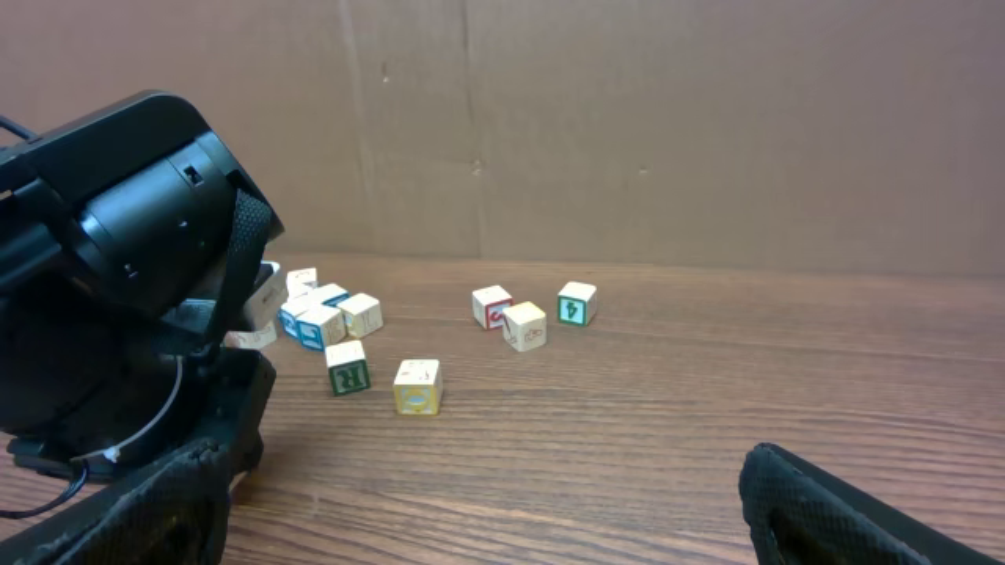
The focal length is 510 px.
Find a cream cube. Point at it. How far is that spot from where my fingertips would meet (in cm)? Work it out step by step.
Where the fingertips would meet: at (496, 467), depth ≈ 9.5 cm
Cream cube: at (420, 379), depth ≈ 37.5 cm
Forward = object depth − fingertip depth = 37.5 − 9.5 = 28.0 cm
Right of the fingertips ≈ -5.7 cm
Down from the fingertips ≈ 3.8 cm
Straight-line distance = √(forward² + right² + down²) = √(28.0² + (-5.7)² + 3.8²) = 28.8 cm
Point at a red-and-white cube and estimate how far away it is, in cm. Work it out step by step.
Pixel: (490, 298)
Edge pixels: (493, 286), (493, 328)
Span in the image = 328 − 286 = 42 px
Real span ≈ 4.1 cm
Distance = focal length × real span / span in the image = 510 × 4.1 / 42 = 49.8 cm
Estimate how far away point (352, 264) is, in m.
0.653
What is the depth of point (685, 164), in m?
0.552
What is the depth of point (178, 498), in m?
0.079
